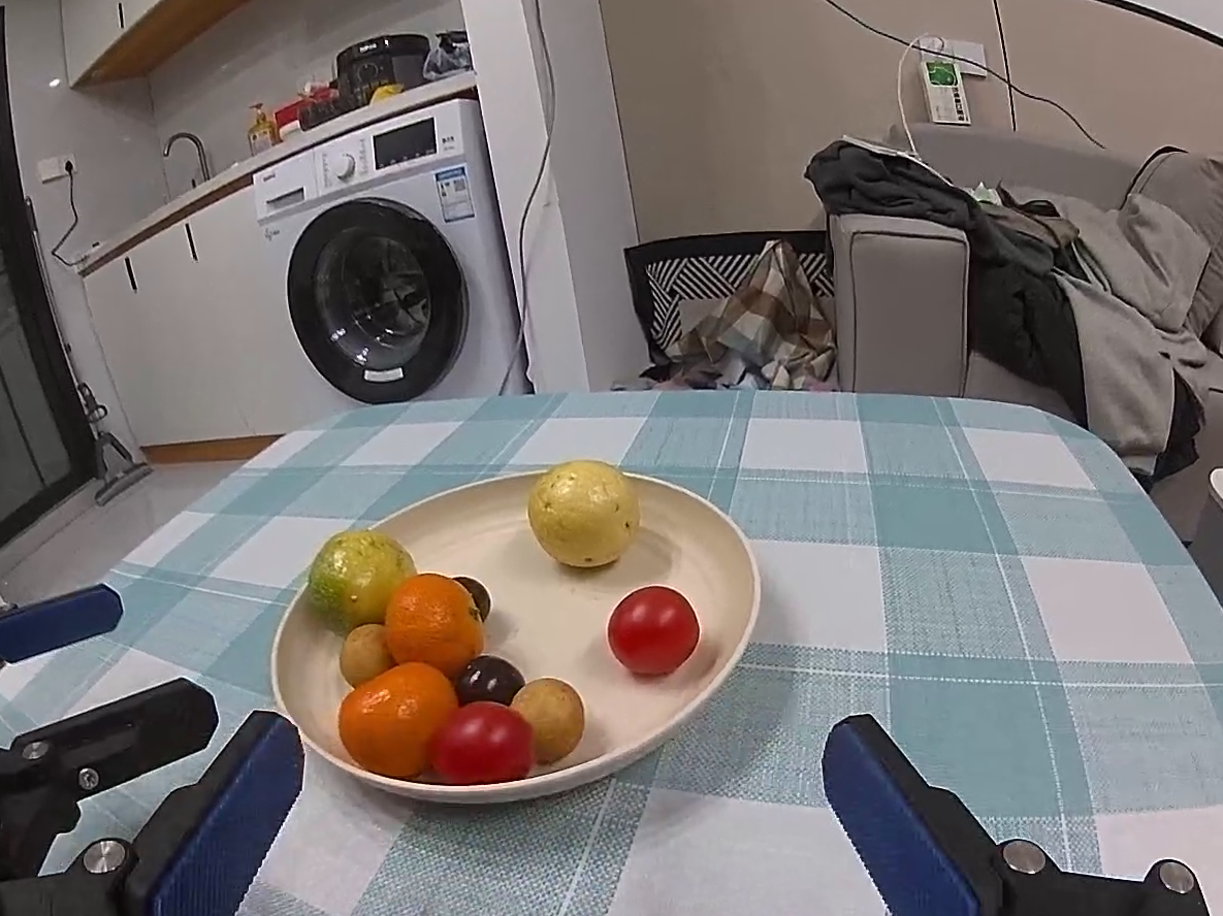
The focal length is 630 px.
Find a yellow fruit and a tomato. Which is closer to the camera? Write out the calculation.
Yellow fruit: at (582, 506), depth ~ 26.3 cm
Tomato: at (650, 627), depth ~ 21.3 cm
Compare the depths: 21.3 < 26.3
Answer: tomato
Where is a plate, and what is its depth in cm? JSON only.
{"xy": [547, 623], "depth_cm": 26.2}
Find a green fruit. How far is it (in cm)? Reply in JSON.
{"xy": [353, 581], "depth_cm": 23.9}
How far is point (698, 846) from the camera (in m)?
0.169
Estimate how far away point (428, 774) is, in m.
0.193
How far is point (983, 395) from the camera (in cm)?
78.4
